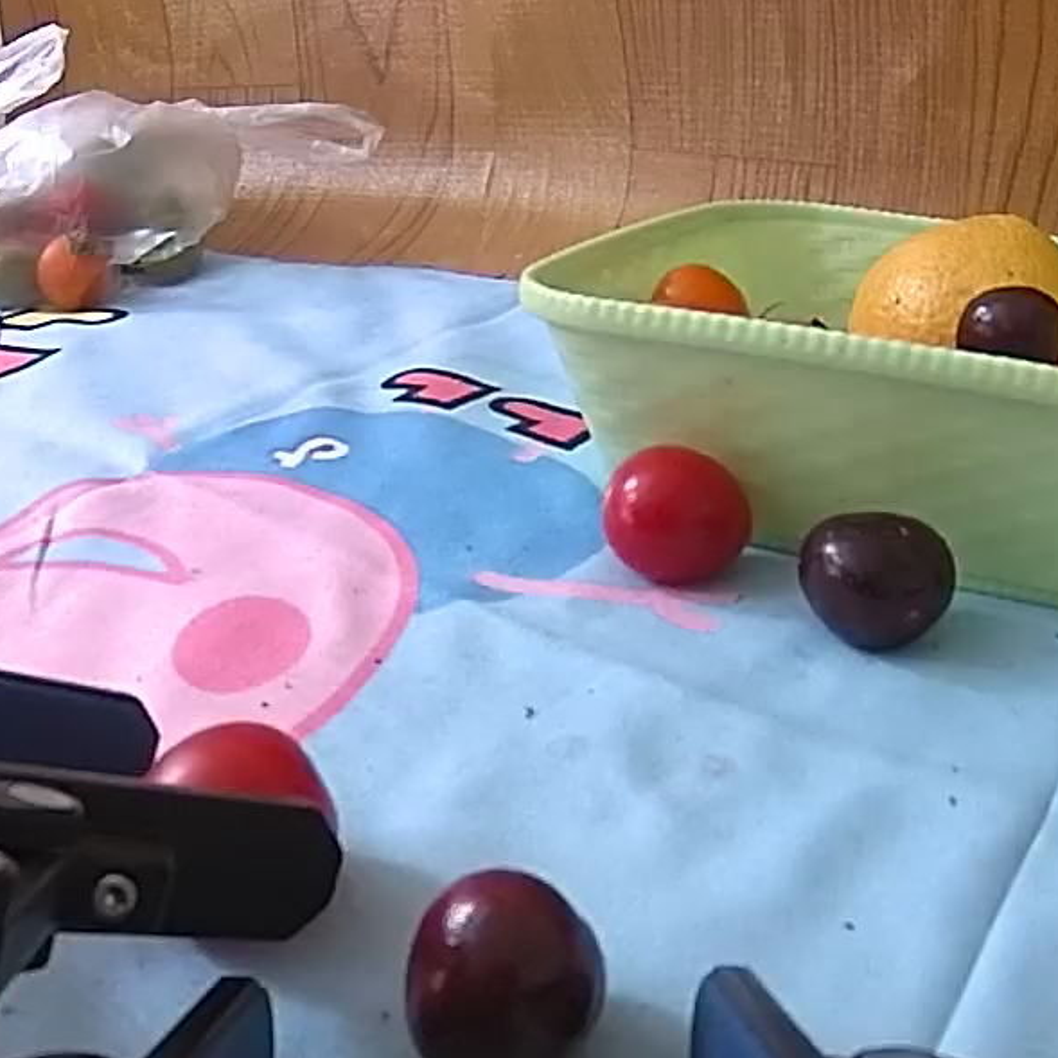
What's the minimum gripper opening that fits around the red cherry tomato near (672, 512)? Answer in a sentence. The red cherry tomato near (672, 512) is approximately 0.03 m in width.
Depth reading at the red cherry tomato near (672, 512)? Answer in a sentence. In this image, the depth of the red cherry tomato near (672, 512) is roughly 0.26 m.
